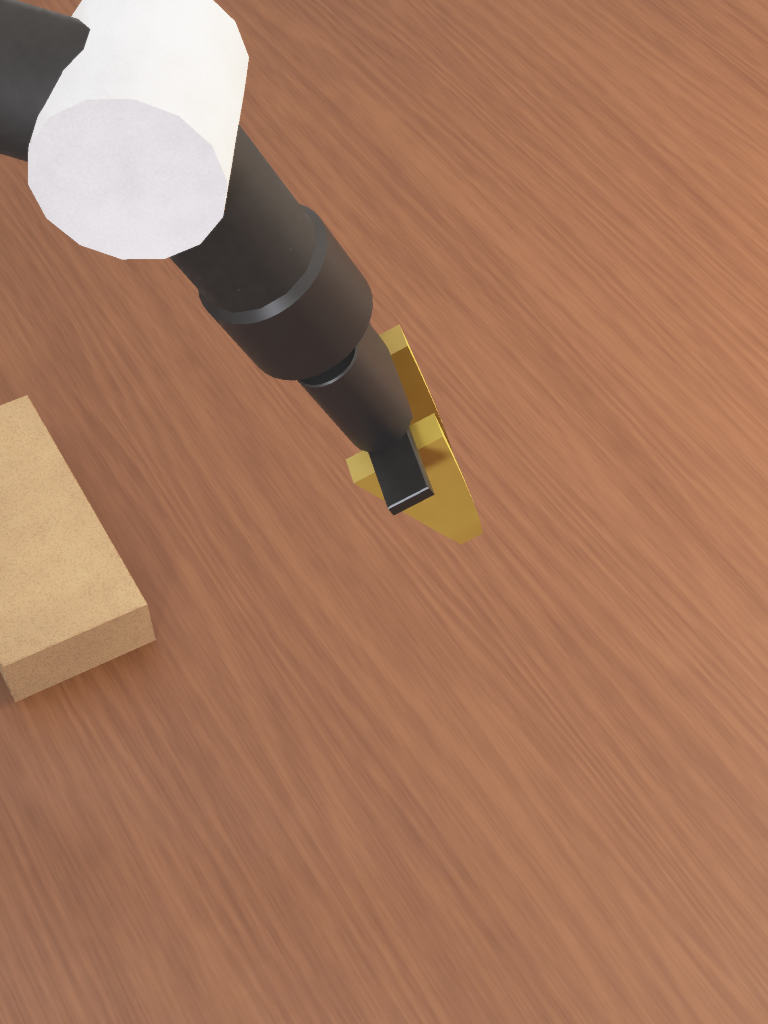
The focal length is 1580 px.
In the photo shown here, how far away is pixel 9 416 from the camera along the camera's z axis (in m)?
1.016

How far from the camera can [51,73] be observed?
1.433 feet

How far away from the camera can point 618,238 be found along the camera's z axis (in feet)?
3.830

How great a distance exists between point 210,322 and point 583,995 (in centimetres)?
54.9

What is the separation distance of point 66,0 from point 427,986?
970mm

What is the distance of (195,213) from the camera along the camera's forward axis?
446 millimetres

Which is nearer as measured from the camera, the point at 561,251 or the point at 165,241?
the point at 165,241

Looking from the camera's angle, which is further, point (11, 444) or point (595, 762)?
point (11, 444)

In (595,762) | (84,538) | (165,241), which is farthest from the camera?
(84,538)

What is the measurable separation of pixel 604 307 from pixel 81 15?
0.707m

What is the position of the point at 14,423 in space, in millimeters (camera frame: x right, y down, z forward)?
(-236, -57, 1012)

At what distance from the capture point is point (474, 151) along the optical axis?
4.074 ft

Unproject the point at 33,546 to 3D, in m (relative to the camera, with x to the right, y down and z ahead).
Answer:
(-0.209, 0.021, 0.944)

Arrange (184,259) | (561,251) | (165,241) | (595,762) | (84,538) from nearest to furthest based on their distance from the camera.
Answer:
(165,241) → (184,259) → (595,762) → (84,538) → (561,251)

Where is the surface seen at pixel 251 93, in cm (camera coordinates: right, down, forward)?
(-10.9, -34.4, 130.2)

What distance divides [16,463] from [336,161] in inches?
15.70

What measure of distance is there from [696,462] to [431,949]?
376mm

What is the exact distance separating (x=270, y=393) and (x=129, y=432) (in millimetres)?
98

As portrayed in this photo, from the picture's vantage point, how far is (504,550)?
97.7 centimetres

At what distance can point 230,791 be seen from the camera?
872 millimetres

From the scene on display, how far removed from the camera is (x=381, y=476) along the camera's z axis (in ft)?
1.853

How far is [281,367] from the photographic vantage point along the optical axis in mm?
528
